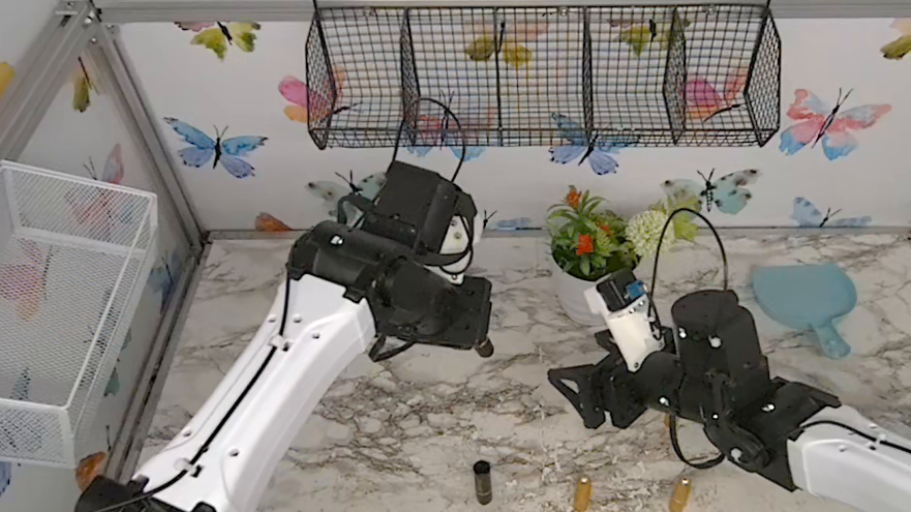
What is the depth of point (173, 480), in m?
0.458
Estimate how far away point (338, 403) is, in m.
1.040
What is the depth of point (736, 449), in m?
0.642
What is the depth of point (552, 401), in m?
1.039
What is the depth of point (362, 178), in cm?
120.0
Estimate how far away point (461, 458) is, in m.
0.986
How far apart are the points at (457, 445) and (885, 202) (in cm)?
77.5
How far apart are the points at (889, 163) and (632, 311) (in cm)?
65.9
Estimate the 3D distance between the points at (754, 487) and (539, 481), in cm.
26.5
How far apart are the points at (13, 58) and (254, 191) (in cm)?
38.5
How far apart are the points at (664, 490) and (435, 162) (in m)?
0.580
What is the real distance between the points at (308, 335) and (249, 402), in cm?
5.9
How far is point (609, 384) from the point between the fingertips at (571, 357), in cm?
10.9
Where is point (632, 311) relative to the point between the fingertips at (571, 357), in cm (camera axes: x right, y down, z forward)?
5.1, -5.0, -11.0
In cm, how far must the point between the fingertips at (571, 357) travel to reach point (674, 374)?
14.7
